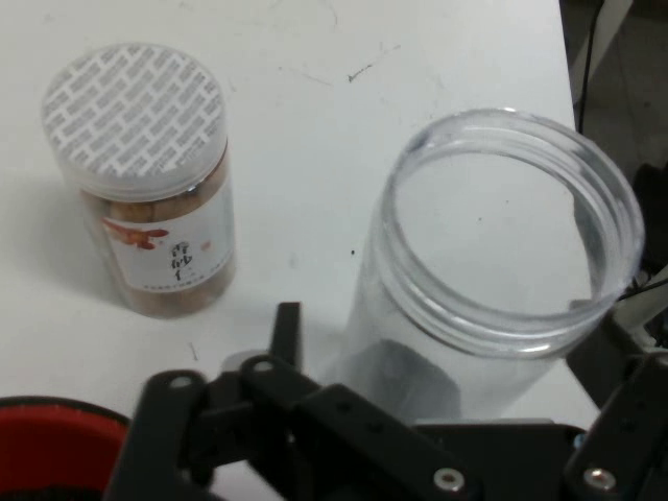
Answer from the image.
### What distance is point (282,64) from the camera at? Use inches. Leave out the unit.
16.3

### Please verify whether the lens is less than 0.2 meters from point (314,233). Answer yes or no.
No.

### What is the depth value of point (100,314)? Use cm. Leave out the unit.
31.5

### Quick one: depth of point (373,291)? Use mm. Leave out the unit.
178

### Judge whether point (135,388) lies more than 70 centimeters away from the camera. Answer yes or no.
No.

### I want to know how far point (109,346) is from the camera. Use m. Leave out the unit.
0.307

